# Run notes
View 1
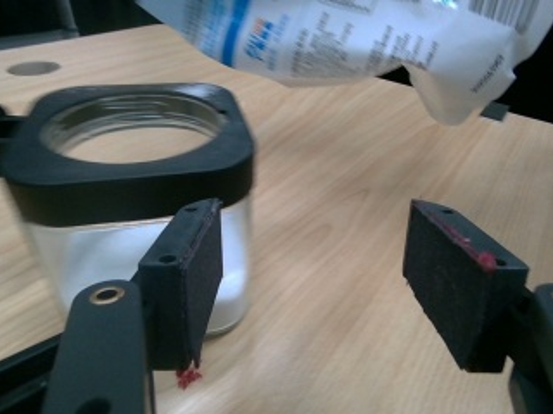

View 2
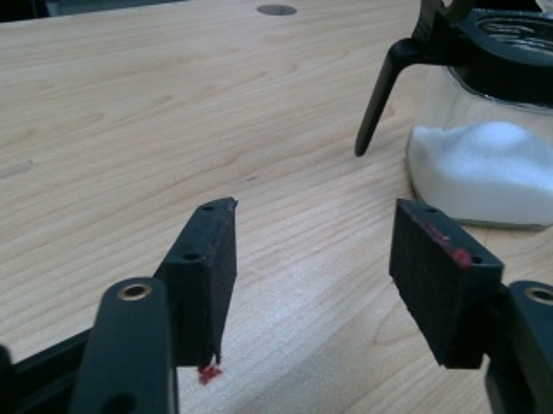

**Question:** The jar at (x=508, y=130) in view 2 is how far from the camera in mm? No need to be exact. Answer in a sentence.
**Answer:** The picture puts the jar at (x=508, y=130) in view 2 at a depth of 153 millimetres.

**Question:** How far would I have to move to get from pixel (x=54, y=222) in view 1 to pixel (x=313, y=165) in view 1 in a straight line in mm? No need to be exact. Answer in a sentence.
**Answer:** The estimated distance from pixel (x=313, y=165) in view 1 to pixel (x=54, y=222) in view 1 is 194 millimetres.

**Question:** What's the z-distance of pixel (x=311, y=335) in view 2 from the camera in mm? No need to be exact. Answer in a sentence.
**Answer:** Measured from the camera, pixel (x=311, y=335) in view 2 is 139 millimetres away.

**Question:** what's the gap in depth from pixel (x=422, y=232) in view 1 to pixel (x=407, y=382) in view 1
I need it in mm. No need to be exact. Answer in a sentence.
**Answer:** With pixel (x=422, y=232) in view 1 set to zero depth, pixel (x=407, y=382) in view 1 sits at 53 millimetres.

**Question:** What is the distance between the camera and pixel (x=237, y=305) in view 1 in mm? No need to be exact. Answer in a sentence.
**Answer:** By my estimate, pixel (x=237, y=305) in view 1 is 152 millimetres from the camera.

